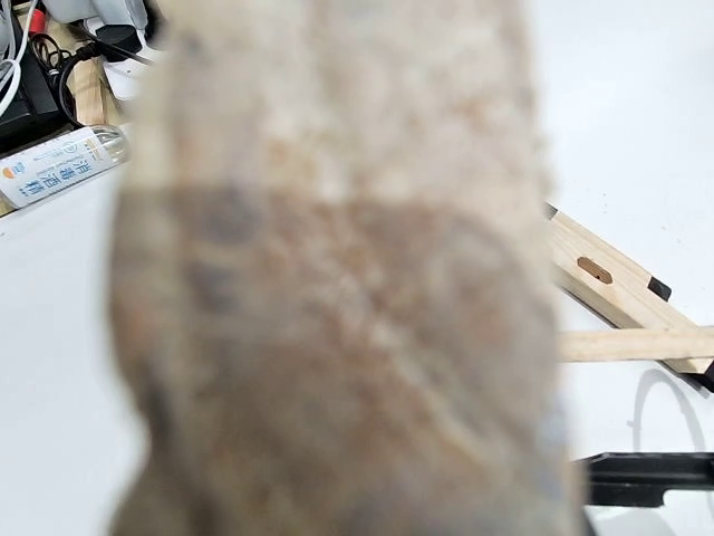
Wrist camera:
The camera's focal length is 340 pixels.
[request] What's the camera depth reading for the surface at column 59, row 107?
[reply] 29.6cm.
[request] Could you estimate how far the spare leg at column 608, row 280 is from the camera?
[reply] 27.7cm.
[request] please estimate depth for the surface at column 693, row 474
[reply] 11.8cm.
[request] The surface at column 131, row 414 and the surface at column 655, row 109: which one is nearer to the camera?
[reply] The surface at column 131, row 414.
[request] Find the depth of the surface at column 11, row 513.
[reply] 19.2cm.
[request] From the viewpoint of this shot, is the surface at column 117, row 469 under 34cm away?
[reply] Yes.
